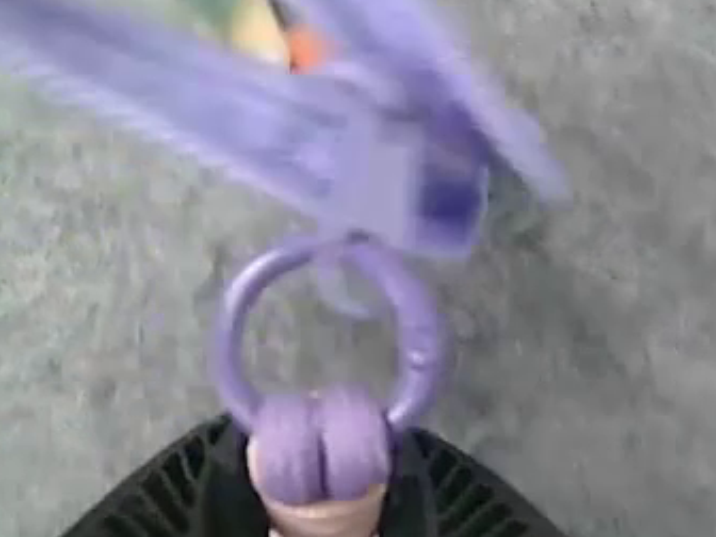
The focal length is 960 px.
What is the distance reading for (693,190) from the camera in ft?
0.898

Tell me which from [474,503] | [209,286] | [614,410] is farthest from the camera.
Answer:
[209,286]

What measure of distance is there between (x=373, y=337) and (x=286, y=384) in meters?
0.028

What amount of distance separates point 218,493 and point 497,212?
0.595 feet

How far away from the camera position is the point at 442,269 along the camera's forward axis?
0.276m

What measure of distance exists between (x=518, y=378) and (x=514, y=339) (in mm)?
11

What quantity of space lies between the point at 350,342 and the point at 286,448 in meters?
0.159

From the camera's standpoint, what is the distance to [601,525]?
0.779 feet

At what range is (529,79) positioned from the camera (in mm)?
300

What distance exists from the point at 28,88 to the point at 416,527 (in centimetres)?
26.6

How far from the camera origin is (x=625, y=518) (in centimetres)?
23.7

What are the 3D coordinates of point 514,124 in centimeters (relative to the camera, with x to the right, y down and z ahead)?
(4.8, -4.4, 29.4)

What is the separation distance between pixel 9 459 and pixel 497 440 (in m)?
0.136

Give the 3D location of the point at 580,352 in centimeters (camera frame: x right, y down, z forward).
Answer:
(6.0, 2.3, 25.8)

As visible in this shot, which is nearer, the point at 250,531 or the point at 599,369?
the point at 250,531

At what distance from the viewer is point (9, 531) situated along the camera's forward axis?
26.4 centimetres

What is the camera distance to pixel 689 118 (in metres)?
0.284

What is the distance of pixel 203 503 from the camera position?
11.1 centimetres

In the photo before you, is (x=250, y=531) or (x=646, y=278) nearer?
(x=250, y=531)

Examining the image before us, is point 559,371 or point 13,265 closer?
point 559,371

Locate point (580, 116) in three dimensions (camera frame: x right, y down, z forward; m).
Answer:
(0.068, -0.046, 0.291)

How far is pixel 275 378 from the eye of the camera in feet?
0.883

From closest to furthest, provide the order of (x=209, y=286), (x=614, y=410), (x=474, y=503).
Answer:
(x=474, y=503), (x=614, y=410), (x=209, y=286)
